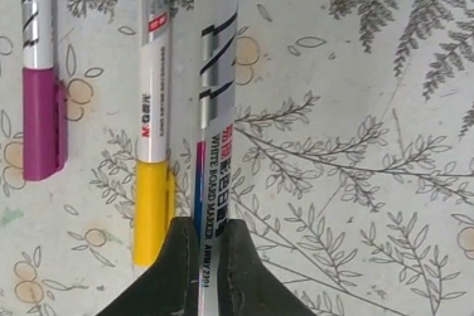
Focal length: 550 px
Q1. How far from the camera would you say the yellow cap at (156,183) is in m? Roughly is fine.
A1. Its depth is about 0.19 meters.

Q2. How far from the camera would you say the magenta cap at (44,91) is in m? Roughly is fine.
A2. Its depth is about 0.19 meters.

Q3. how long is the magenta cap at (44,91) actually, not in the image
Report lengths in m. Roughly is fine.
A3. Roughly 0.04 meters.

